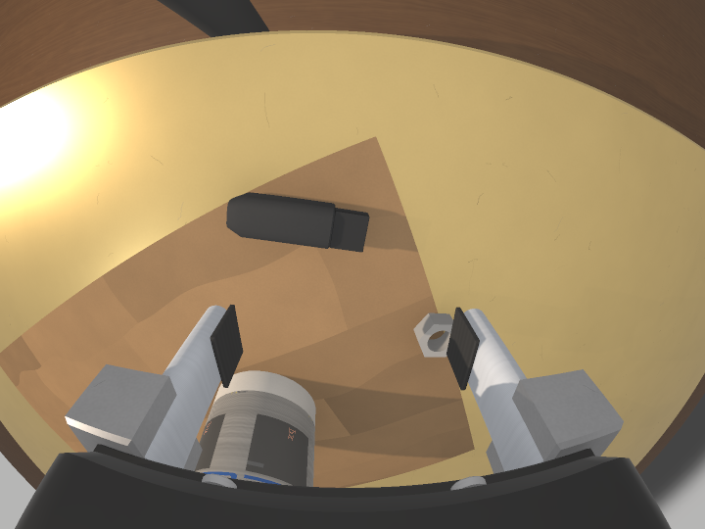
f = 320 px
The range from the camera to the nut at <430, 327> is 14 cm.
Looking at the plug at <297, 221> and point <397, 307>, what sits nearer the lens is the plug at <297, 221>.
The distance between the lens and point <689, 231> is 14 cm.
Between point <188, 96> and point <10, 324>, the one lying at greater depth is point <10, 324>.
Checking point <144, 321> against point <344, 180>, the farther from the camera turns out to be point <144, 321>.
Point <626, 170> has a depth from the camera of 12 cm.
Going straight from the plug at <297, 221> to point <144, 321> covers 11 cm.
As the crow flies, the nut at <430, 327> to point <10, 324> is 30 cm.
